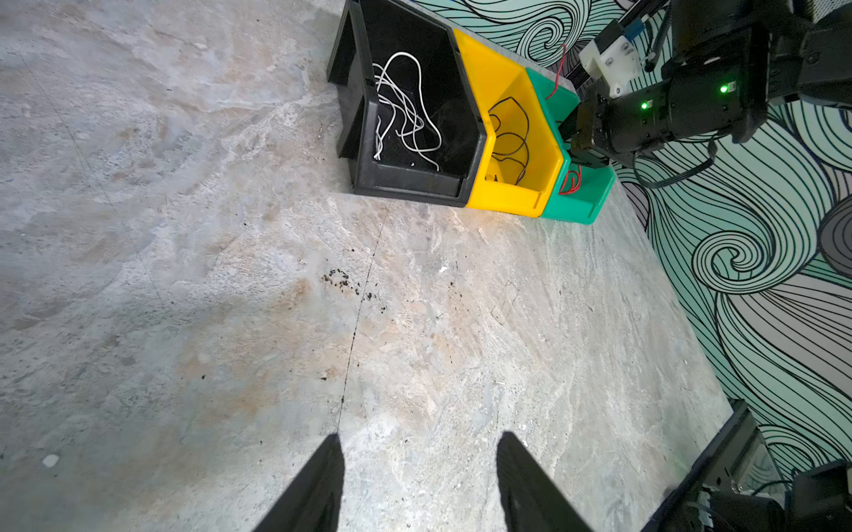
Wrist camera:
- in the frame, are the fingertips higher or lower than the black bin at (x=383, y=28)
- lower
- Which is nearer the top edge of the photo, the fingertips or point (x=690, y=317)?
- point (x=690, y=317)
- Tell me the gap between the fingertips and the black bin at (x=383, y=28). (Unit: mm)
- roughly 355 mm
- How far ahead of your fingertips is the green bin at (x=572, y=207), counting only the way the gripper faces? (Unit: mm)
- roughly 337 mm
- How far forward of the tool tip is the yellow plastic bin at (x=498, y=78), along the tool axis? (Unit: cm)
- roughly 38.8 cm
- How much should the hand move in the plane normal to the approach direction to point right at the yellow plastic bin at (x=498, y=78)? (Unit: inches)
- 4.2 in right, then 4.9 in up
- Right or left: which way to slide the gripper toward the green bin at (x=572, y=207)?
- right
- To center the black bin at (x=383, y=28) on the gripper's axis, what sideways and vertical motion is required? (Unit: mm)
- 33 mm left, then 160 mm up
